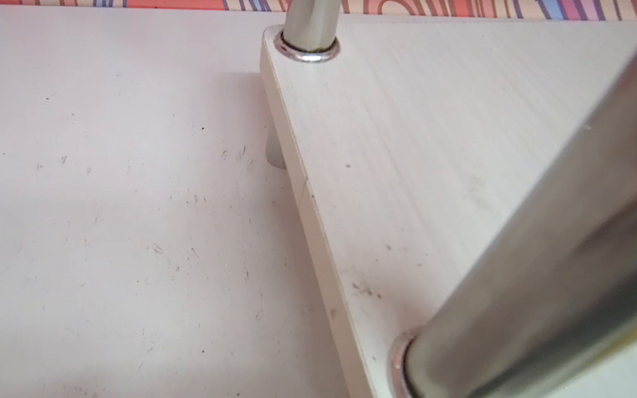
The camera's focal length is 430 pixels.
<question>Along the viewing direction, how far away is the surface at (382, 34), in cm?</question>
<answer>24.2 cm.</answer>
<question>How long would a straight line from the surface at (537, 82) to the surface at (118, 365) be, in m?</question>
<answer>0.232 m.</answer>
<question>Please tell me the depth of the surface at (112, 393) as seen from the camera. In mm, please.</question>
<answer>148 mm.</answer>
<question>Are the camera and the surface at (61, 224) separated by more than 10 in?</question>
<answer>Nope.</answer>
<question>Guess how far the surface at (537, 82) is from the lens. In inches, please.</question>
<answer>9.7 in.</answer>
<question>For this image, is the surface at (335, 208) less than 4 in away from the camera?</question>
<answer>Nope.</answer>
